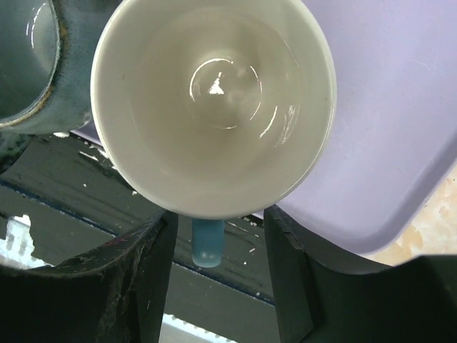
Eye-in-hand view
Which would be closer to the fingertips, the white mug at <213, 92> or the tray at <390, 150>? white mug
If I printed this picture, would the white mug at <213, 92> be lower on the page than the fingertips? no
